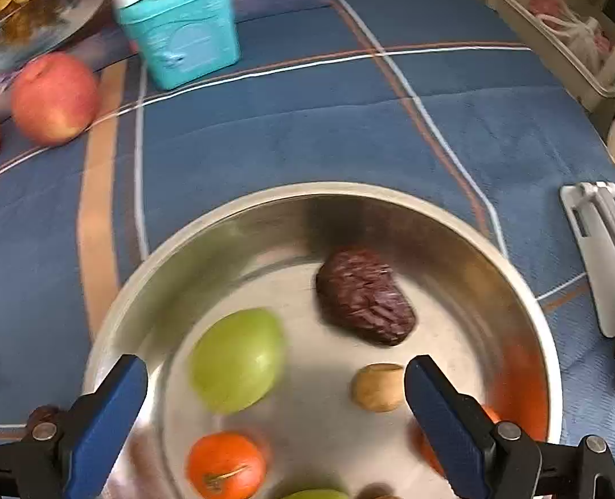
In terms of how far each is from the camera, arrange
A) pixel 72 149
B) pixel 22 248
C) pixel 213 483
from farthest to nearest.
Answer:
1. pixel 72 149
2. pixel 22 248
3. pixel 213 483

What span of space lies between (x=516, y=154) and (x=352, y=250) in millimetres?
158

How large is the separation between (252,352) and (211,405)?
3.3 centimetres

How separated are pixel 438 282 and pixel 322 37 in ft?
0.72

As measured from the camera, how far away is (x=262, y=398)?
161 mm

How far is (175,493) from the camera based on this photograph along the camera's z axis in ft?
0.45

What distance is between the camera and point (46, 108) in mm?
185

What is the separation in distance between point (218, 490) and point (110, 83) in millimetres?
316

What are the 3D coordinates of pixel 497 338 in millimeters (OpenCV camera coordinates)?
(98, 44, 155)

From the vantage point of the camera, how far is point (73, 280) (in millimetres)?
178

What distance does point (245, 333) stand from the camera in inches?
5.64

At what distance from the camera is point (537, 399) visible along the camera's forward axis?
0.435 feet

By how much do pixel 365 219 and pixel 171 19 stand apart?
0.594 feet

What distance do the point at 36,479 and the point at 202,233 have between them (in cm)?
12.8

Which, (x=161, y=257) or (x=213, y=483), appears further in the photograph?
(x=161, y=257)

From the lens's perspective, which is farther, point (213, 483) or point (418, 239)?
point (418, 239)

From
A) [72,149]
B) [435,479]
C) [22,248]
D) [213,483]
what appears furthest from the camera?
[72,149]

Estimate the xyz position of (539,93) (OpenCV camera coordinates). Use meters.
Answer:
(0.211, -0.140, 0.240)

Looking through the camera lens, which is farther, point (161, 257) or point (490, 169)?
point (490, 169)

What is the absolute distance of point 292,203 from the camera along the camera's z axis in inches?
6.56

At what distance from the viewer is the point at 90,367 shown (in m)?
0.14

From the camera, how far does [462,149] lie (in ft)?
0.69

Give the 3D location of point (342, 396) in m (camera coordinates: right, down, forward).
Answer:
(0.018, 0.072, 0.161)
